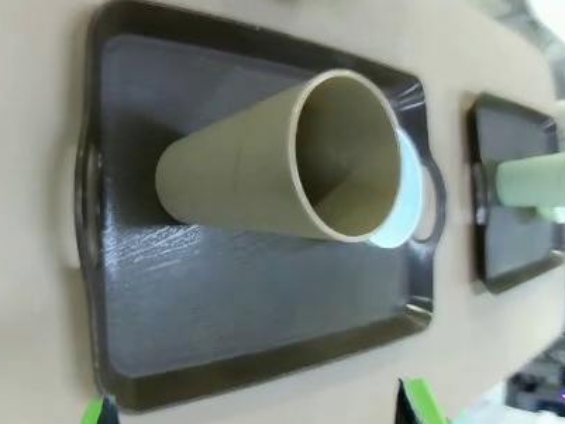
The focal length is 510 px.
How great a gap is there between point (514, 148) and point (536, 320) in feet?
1.06

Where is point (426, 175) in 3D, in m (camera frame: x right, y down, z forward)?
(0.166, -0.042, 0.572)

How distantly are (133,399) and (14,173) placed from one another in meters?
0.17

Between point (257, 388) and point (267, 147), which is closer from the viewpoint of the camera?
point (267, 147)

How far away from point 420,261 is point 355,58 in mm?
235

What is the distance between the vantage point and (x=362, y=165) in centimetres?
29.9

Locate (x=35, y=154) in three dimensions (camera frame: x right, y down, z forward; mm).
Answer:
(-158, -38, 302)

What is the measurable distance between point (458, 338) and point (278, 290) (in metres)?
0.34

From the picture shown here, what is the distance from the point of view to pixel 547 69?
96.2 cm

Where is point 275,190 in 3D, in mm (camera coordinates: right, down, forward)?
(-3, -10, 239)

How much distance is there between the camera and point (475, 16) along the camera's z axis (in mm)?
728

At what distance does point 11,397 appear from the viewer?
285 millimetres

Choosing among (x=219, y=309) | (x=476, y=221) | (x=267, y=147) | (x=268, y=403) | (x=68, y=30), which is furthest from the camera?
(x=476, y=221)

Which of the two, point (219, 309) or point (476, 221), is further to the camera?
point (476, 221)

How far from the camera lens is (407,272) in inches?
22.26

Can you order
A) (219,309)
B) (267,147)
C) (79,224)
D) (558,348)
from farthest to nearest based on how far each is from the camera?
(558,348) > (219,309) > (79,224) > (267,147)

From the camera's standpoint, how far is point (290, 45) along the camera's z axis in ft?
1.41

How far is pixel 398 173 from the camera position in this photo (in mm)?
281

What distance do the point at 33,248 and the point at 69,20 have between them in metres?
0.16

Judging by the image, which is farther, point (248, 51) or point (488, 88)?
point (488, 88)

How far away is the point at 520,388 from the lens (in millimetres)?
2972

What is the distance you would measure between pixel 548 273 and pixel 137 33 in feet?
2.89

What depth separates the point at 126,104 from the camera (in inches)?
13.52
